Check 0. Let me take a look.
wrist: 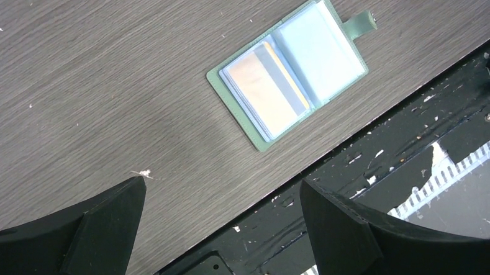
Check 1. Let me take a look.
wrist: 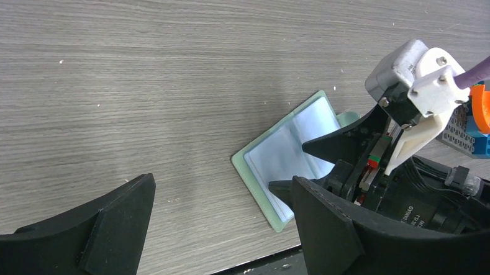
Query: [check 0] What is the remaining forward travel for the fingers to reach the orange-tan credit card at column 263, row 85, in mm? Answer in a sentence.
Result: The forward offset of the orange-tan credit card at column 263, row 85 from the gripper's fingertips along the approach axis is 152 millimeters.
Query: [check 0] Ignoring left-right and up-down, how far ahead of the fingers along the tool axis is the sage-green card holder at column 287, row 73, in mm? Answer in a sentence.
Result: Along the tool axis, the sage-green card holder at column 287, row 73 sits beyond the tool tip by 163 millimeters.
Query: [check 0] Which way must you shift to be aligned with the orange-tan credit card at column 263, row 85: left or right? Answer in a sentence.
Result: To reach the orange-tan credit card at column 263, row 85, the hand has to go right.
